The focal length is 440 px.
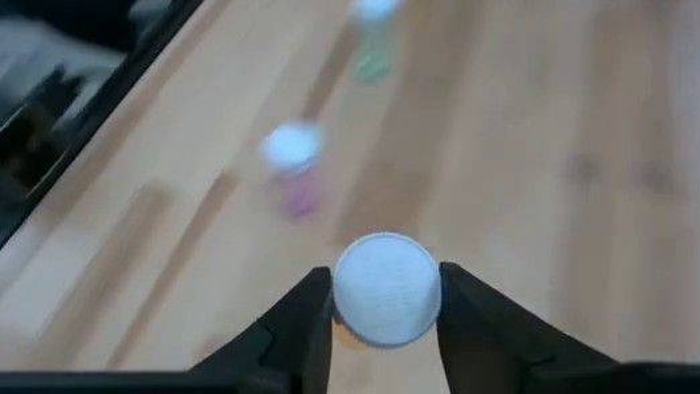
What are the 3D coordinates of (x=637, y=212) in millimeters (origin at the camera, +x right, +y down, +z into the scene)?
(190, 10, 289)

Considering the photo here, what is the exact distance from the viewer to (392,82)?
1.113 ft

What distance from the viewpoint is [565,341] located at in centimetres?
6.7

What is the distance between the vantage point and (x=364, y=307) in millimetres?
99

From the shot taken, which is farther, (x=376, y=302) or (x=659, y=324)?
(x=659, y=324)

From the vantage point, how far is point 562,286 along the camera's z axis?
261 mm

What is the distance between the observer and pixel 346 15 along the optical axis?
0.378 meters

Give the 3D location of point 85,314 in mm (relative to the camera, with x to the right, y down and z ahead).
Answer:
(-150, 67, 238)

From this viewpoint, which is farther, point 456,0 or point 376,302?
point 456,0

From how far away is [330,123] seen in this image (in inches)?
12.43

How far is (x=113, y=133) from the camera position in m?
0.303

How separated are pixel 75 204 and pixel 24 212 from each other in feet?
0.098

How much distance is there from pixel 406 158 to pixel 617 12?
258mm

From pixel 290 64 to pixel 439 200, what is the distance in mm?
161

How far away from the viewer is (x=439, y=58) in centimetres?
35.5

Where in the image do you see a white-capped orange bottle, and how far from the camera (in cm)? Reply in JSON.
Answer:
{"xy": [385, 290], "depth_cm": 10.0}

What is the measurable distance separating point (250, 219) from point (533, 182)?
19.1 centimetres

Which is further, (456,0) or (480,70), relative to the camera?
(456,0)
